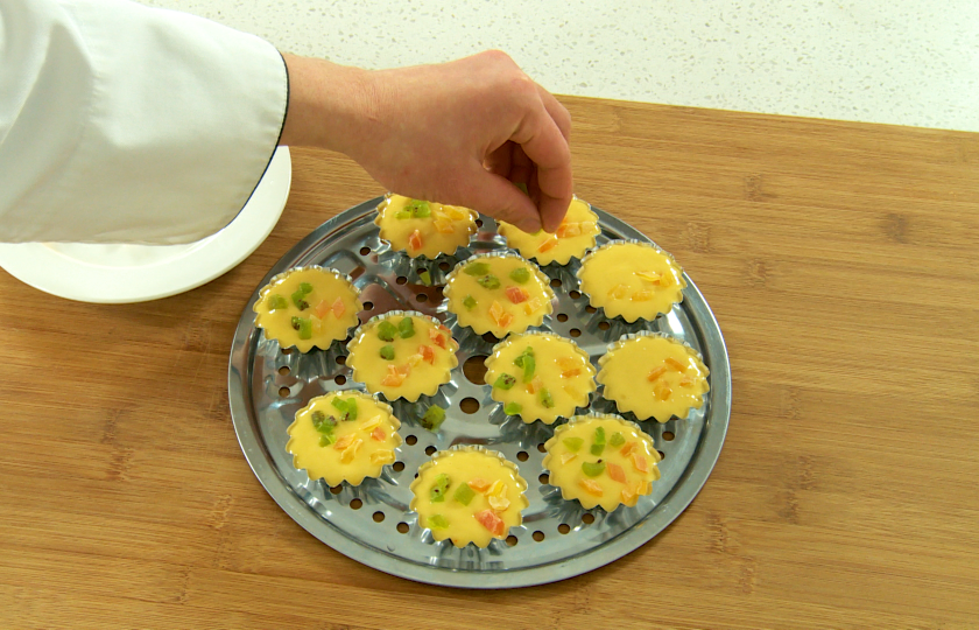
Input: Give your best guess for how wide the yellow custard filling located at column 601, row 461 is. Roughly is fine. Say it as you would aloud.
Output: Sixty-five millimetres
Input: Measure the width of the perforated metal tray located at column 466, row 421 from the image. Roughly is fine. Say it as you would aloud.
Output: Two hundred ninety-seven millimetres
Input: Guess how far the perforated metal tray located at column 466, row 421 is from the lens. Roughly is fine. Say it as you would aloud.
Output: Six hundred forty-eight millimetres
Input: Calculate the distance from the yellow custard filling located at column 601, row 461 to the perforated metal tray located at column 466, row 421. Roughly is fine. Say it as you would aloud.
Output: Eighty-nine millimetres
